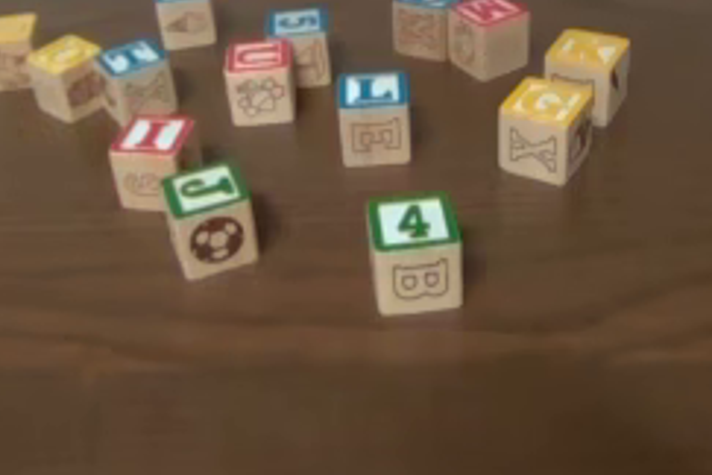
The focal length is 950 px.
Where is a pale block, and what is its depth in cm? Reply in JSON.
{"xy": [543, 151], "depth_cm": 38.8}
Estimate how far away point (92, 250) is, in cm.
38.9
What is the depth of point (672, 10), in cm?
51.1
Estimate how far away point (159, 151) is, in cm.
39.3
